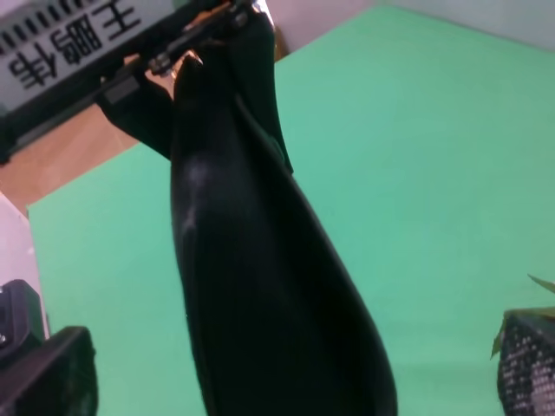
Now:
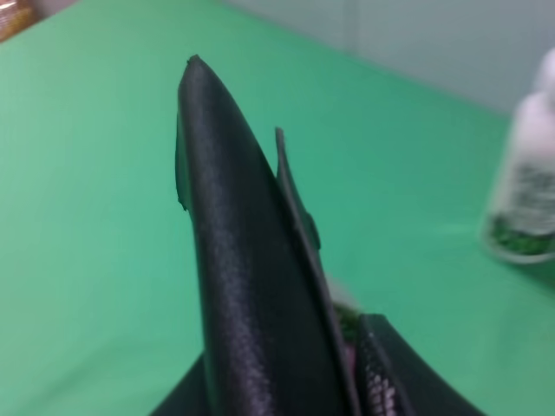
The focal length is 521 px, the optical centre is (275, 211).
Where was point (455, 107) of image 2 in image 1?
out of view
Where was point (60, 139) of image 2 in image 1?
[307, 144]
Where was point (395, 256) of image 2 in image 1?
out of view
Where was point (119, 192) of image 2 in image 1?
[356, 190]
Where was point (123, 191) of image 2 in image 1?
[360, 190]
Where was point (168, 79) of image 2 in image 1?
[406, 94]
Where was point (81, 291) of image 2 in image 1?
hidden
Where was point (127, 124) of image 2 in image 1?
[366, 133]
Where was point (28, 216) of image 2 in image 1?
hidden
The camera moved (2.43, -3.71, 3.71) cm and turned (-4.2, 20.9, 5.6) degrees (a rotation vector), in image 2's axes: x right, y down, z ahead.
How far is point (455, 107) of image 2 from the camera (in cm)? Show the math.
Same point in image 1: out of view, so can't triangulate
Depth ≈ 44.2 cm
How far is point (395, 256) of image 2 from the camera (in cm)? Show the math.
Same point in image 1: out of view, so can't triangulate
Depth ≈ 35.4 cm
